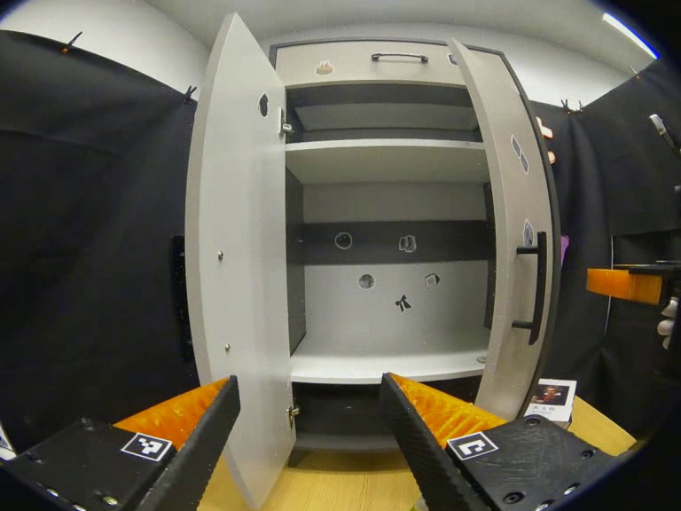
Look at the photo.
The handle near (399, 56) is how far from the camera?
Close to 43.5 cm.
The spot at pixel (413, 400) is how far from the camera?
Close to 11.9 cm.
The spot at pixel (183, 109) is how far from the camera?
Close to 98.0 cm.
The spot at pixel (437, 345) is how far from the camera?
Close to 61.6 cm.
The spot at pixel (91, 377) is how far from the camera?
Close to 55.5 cm.
The spot at pixel (202, 268) is how far from the camera?
Close to 21.0 cm.
what is distance of the spot at pixel (246, 396) to the camera
It's roughly 26.9 cm from the lens.
Next, the distance between the handle near (399, 56) and the spot at pixel (246, 396).
Close to 69.9 cm.
